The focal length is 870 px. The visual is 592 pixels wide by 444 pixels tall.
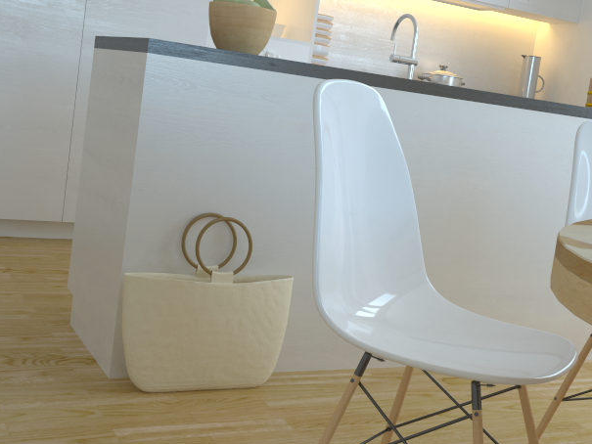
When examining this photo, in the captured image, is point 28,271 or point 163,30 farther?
point 163,30

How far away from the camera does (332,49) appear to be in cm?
523

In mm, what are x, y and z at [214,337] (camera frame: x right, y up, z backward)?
(-223, -319, -2418)

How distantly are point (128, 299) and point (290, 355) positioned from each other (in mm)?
606

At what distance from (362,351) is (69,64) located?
206 cm

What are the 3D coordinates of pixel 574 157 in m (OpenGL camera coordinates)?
(0.69, 0.16, -2.11)

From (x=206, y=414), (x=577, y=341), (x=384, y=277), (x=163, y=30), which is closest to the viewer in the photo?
(x=384, y=277)

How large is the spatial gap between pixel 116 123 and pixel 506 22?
391 cm

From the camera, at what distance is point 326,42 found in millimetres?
4917

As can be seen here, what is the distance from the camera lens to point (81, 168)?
2.90m

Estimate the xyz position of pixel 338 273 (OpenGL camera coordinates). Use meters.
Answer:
(0.08, -0.09, -1.55)

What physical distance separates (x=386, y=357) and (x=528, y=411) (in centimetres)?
38

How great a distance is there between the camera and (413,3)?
17.8ft

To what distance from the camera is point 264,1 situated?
102 inches

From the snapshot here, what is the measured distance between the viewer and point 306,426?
2.30m

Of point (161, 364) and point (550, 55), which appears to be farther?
point (550, 55)

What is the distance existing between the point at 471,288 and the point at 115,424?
1.35 meters

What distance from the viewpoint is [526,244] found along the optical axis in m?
3.06

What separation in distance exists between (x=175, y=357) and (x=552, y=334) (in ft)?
3.66

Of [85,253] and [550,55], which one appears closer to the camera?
[85,253]

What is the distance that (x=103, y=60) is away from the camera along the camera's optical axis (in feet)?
8.99

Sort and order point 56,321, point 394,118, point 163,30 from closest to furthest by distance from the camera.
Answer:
point 394,118 → point 56,321 → point 163,30

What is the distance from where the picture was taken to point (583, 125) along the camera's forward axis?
2.15 metres
